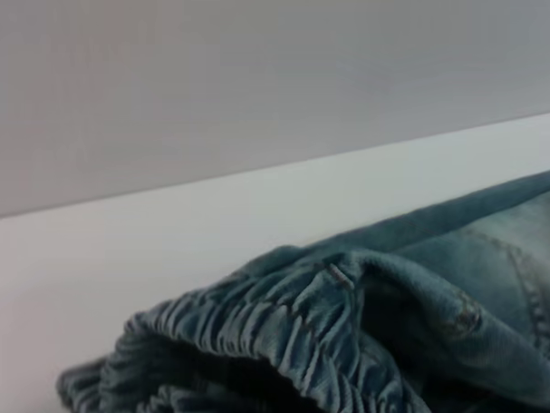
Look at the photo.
Please tell me the depth of the point at (x=254, y=148) as seen from the camera. Reply in plain English.
The distance from the camera to the point at (x=254, y=148) comes out to 0.412 m.

What distance is the point at (x=168, y=147) from the camera at? Reply in plain English.
The distance from the camera to the point at (x=168, y=147) is 0.384 m.

Estimate the distance between the camera and the point at (x=355, y=135). Reply in plain English.
From where the picture was taken, the point at (x=355, y=135) is about 0.441 m away.

What's the distance between the point at (x=254, y=148) and the point at (x=367, y=154)? Reply in plain English.
The real-world distance between the point at (x=254, y=148) and the point at (x=367, y=154) is approximately 0.099 m.

From where this photo was taken, how far away is the point at (x=367, y=154)? Reply in plain English.
From the lens, the point at (x=367, y=154) is about 0.451 m away.

The point at (x=492, y=70) is it farther from camera than the point at (x=13, y=77)? Return a boolean.
True

depth from camera for the point at (x=487, y=154)
Reply in plain English.
From the lens, the point at (x=487, y=154) is about 0.458 m away.

